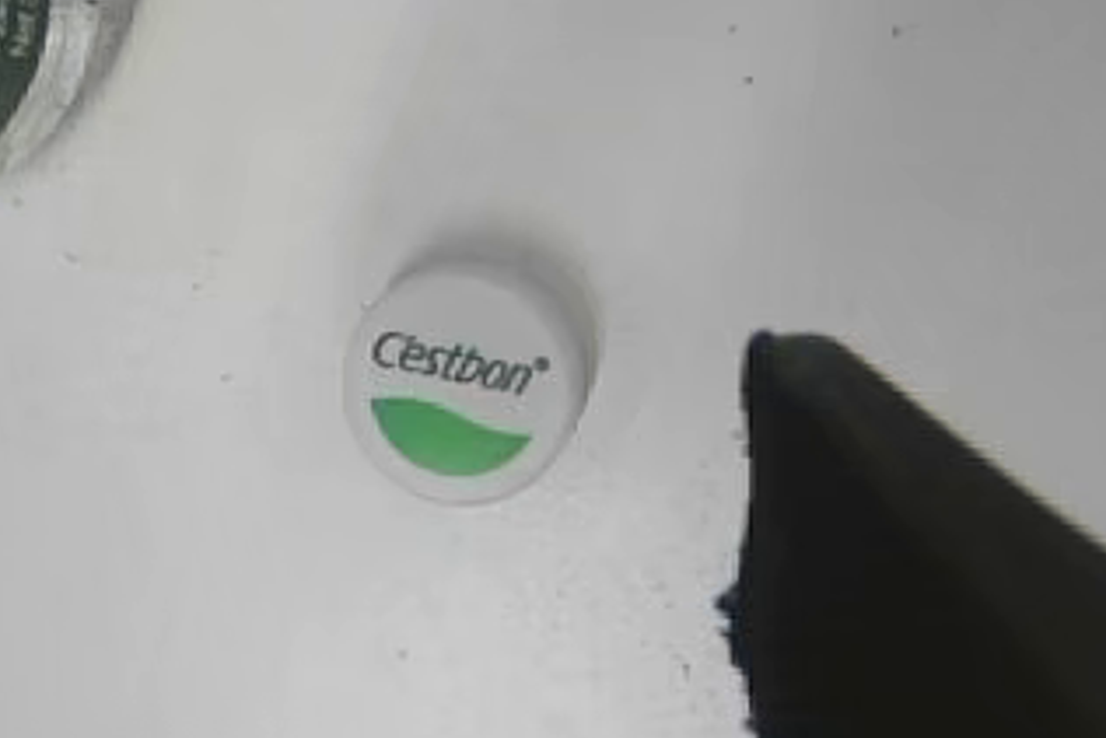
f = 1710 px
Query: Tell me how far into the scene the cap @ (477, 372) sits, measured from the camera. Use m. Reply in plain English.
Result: From where the picture was taken, the cap @ (477, 372) is about 0.227 meters away.
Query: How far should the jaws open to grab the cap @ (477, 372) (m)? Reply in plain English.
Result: The width across the cap @ (477, 372) works out to 0.031 meters.
